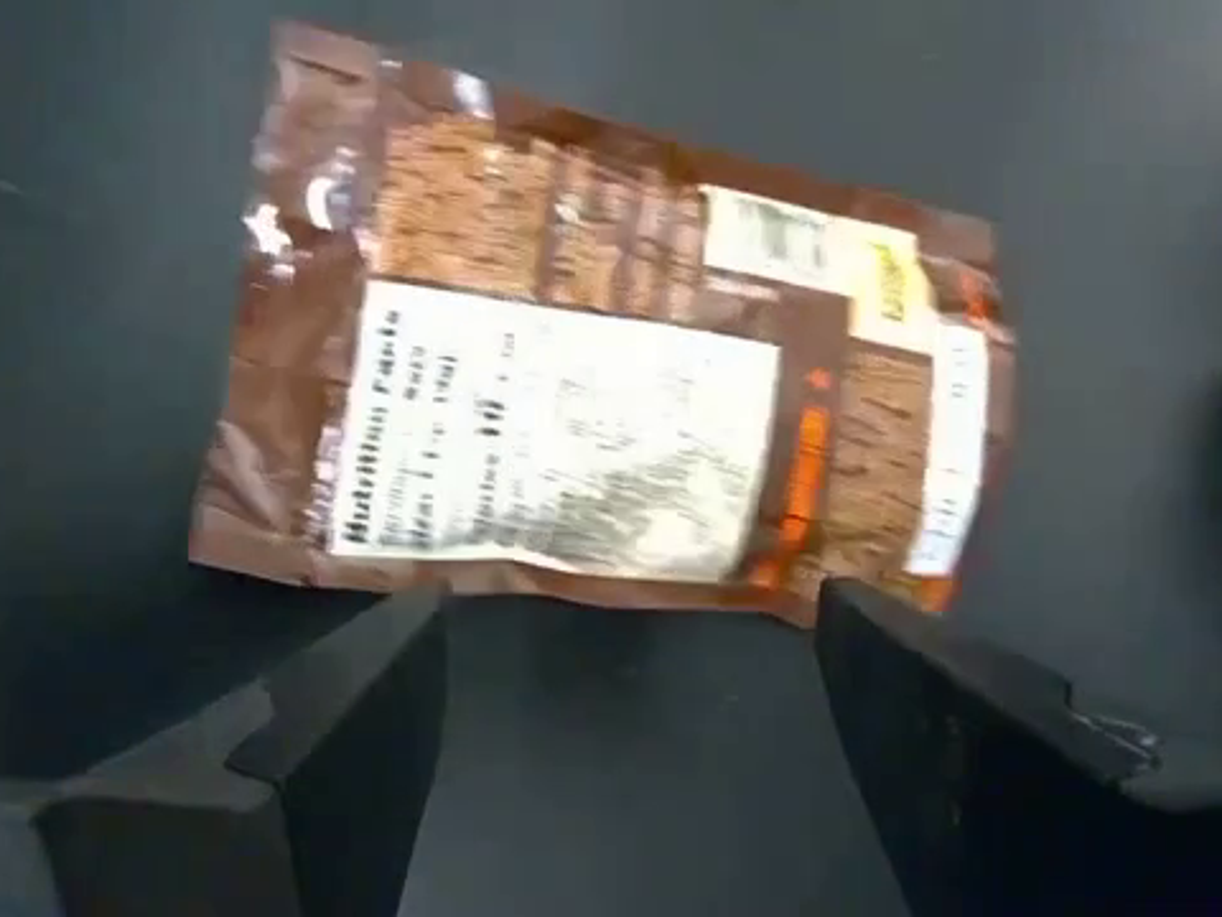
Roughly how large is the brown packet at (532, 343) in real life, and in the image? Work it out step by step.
True size ≈ 12.3 cm
Edges: (243, 295), (1009, 422)
Size in pixels = √((1009 − 243)² + (422 − 295)²) = 776 px
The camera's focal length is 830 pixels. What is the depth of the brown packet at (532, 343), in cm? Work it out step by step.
Depth = focal length × true size / size in pixels = 830 × 12.3 / 776 = 13.2 cm
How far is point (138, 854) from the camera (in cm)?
4.1
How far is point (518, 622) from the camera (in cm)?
13.1
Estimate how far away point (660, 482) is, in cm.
12.5
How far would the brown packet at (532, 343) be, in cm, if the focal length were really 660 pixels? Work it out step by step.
Depth = focal length × true size / size in pixels = 660 × 12.3 / 776 = 10.5 cm
